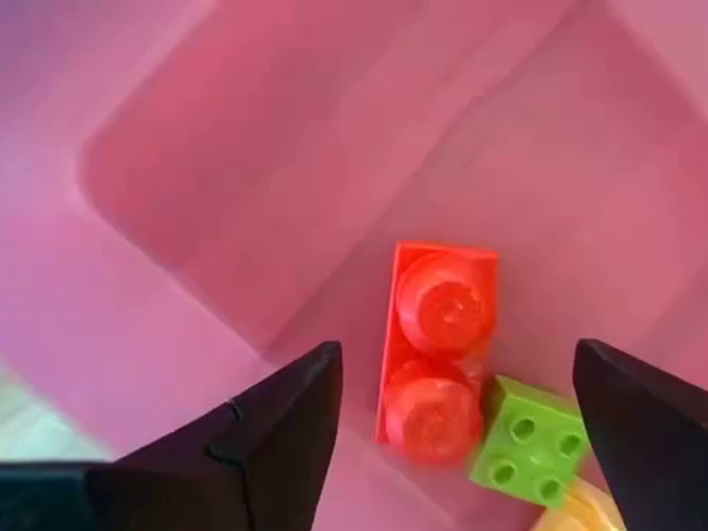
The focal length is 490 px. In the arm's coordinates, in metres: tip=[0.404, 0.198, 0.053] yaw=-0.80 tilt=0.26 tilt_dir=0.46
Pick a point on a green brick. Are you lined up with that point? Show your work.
Green brick: at (525, 462)
Going straight down, the gripper lands at: (449, 338)
Offset right in the image ≈ 0.028 m
Offset up in the image ≈ -0.047 m
Image right, in the arm's axes = (cos(yaw), sin(yaw)) = (cos(-0.80), sin(-0.80)) = (0.697, -0.717)
Image up, in the arm's axes = (-sin(yaw), cos(yaw)) = (0.717, 0.697)
Move = offset right × image right + offset up × image up = 0.028 × (0.697, -0.717) + (-0.047) × (0.717, 0.697) = (-0.014, -0.053) m
New position = tip + move = (0.404, 0.198) + (-0.014, -0.053) = (0.390, 0.145) m
Length of the move = √((-0.014)² + (-0.053)²) = 0.055 m
Lined up (within 0.02 m)? 0.055 ≥ 0.02, so no
